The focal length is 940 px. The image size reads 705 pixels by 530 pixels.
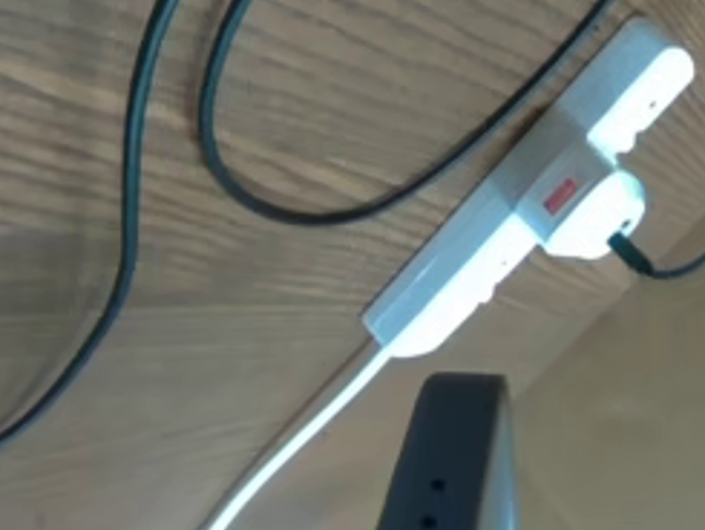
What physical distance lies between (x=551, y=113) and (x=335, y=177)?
12.1 centimetres

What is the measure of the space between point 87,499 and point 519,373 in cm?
42.1

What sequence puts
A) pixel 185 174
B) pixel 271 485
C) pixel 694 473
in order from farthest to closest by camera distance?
pixel 694 473, pixel 271 485, pixel 185 174

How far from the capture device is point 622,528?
781 mm

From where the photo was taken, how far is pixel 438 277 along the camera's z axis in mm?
461

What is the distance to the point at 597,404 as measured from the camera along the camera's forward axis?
80.3 centimetres

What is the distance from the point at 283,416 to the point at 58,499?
0.134 m

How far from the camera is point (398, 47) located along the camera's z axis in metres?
0.326

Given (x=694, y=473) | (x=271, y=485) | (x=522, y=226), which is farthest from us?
(x=694, y=473)

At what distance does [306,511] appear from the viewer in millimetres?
690

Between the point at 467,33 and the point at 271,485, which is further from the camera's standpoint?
the point at 271,485

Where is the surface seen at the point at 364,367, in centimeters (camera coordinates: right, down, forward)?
(0.7, 5.7, 51.8)

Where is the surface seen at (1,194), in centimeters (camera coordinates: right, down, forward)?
(-9.6, -1.9, 26.8)

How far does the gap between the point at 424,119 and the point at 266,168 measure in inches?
2.94

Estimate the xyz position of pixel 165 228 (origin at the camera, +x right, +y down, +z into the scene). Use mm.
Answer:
(-62, -12, 325)

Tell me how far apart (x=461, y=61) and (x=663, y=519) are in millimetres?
548

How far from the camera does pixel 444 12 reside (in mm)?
326

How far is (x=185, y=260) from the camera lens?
0.346m

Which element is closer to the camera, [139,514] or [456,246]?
[456,246]

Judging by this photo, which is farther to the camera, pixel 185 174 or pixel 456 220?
pixel 456 220

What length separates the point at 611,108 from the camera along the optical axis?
0.416m

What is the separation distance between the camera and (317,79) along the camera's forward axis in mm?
312

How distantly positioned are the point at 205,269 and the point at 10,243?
0.289 feet
